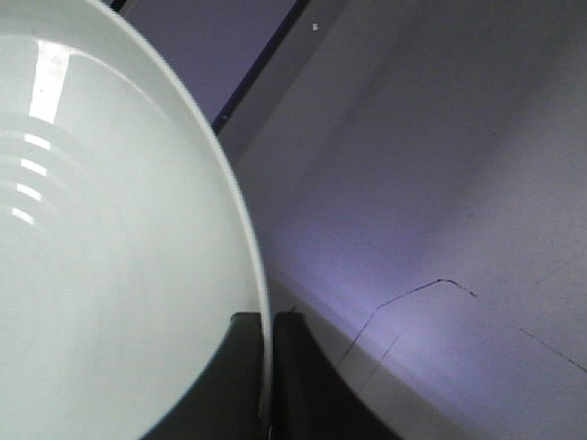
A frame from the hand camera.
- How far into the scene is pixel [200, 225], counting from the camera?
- about 5.4 inches
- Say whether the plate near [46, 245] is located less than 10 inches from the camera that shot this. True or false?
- true
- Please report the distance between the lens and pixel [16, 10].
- about 5.3 inches
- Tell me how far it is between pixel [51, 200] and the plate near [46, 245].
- about 0.5 inches
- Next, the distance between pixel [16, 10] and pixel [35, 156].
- about 1.4 inches
